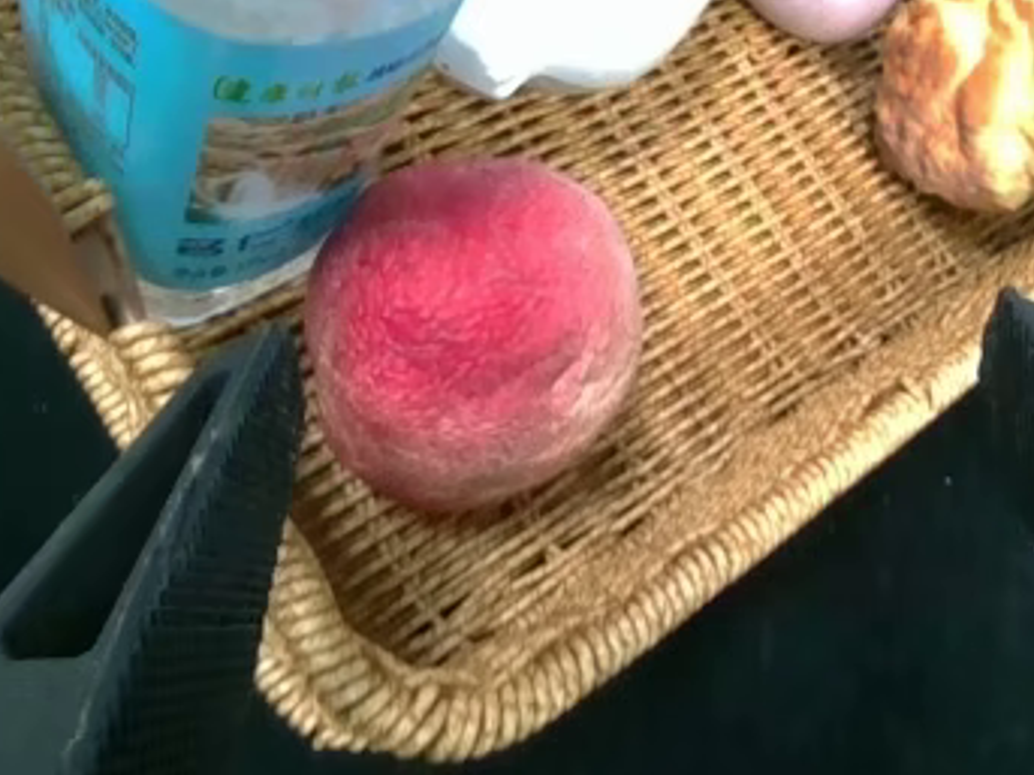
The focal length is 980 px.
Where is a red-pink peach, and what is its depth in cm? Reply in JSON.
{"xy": [477, 327], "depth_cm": 17.9}
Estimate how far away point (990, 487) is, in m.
0.30
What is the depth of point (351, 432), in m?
0.18
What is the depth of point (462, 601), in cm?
21.4
